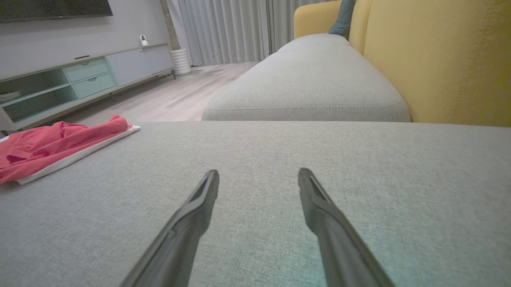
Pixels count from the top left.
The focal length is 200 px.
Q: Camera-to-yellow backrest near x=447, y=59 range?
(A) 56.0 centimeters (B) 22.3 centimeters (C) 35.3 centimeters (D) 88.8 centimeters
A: (C)
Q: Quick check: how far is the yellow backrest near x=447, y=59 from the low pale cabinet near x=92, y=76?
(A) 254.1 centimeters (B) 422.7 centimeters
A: (A)
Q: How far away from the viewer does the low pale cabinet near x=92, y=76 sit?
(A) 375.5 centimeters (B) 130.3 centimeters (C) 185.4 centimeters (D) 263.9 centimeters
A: (C)
